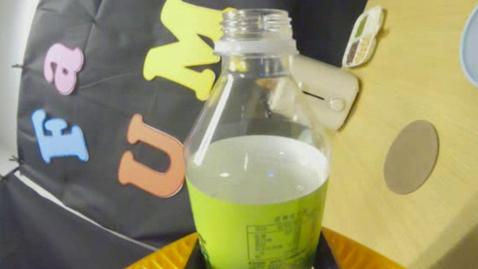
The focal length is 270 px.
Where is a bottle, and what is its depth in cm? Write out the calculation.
Pixel: (255, 144)
Opposite edges: (186, 168), (328, 168)
Size in pixels = 328 − 186 = 142 px
Actual size ≈ 5.5 cm
Distance = focal length × actual size / size in pixels = 270 × 5.5 / 142 = 10.5 cm
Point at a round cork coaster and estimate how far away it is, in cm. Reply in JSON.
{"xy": [413, 151], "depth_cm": 29.9}
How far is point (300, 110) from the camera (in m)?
0.104
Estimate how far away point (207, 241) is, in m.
0.108
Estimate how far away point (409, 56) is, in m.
0.389
